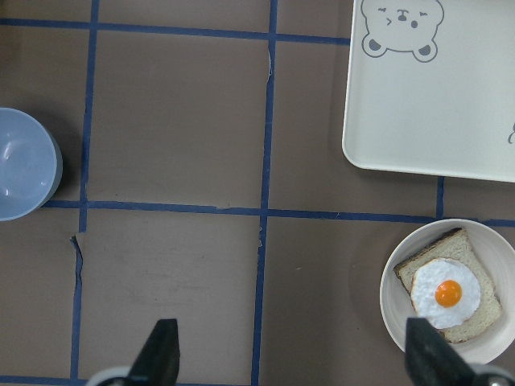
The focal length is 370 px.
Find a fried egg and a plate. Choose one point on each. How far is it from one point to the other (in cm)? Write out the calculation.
Fried egg: pixel (446, 289), depth ≈ 47.5 cm
Plate: pixel (494, 251), depth ≈ 49.6 cm
Gap across the image ≈ 8.8 cm
Depth gap = 49.6 - 47.5 = 2.1 cm
Total distance = √(gap across the image² + depth gap²) = √(8.8² + 2.1²) = 9.0 cm
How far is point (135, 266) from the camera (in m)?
0.496
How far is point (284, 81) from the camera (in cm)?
50.4
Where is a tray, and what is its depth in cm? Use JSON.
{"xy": [430, 102], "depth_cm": 50.9}
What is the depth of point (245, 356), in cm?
49.9
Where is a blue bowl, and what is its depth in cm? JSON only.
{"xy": [30, 160], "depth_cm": 48.4}
